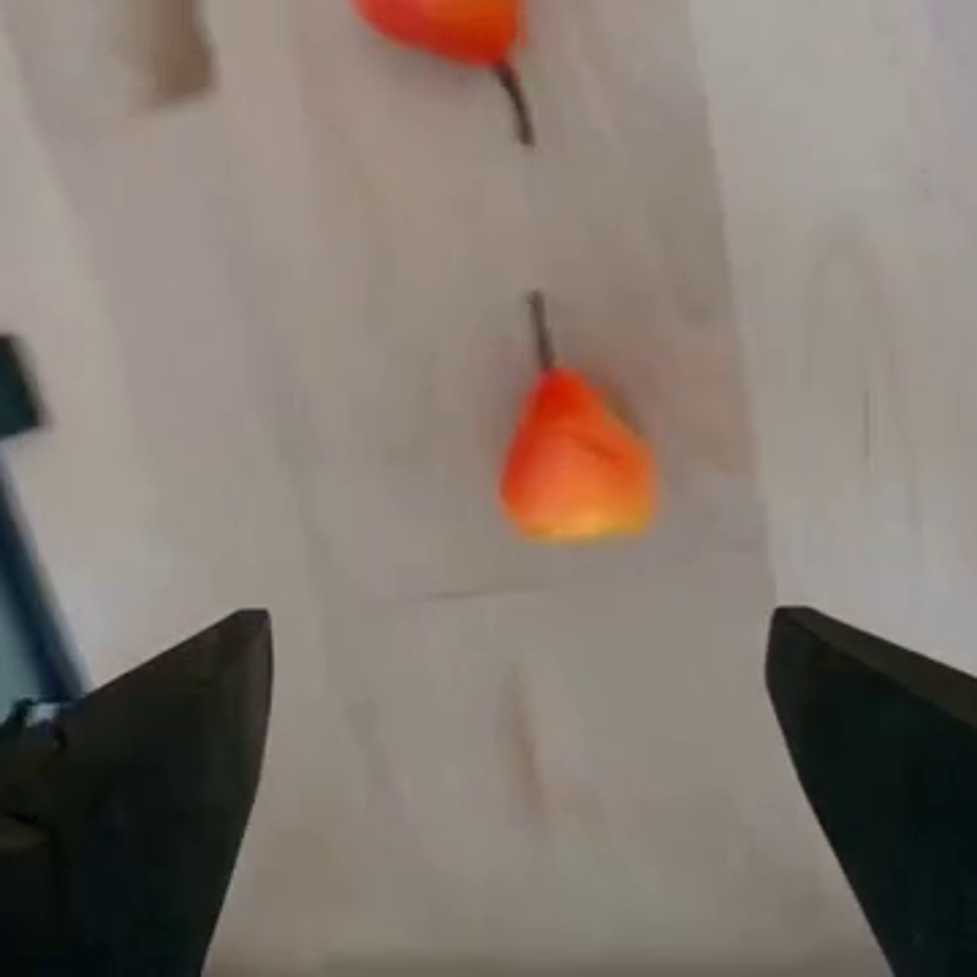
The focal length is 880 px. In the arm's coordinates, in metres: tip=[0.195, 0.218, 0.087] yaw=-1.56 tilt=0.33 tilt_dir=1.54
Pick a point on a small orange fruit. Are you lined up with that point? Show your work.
Small orange fruit: at (573, 465)
Going straight down, the gripper lands at: (592, 499)
Gap right in the picture ≈ -0.004 m
Gap up in the picture ≈ 0.005 m
Picture right, in the arm's axes = (cos(yaw), sin(yaw)) = (cos(-1.56), sin(-1.56)) = (0.011, -1.000)
Picture up, in the arm's axes = (-sin(yaw), cos(yaw)) = (1.000, 0.011)
Move = gap right · picture right + gap up · picture up = -0.004 · (0.011, -1.000) + 0.005 · (1.000, 0.011) = (0.005, 0.004) m
Goal = tip + move = (0.195, 0.218) + (0.005, 0.004) = (0.200, 0.222) m
Distance to move = √(0.005² + 0.004²) = 0.006 m
Lined up (within 0.02 m)? 0.006 < 0.02, so yes
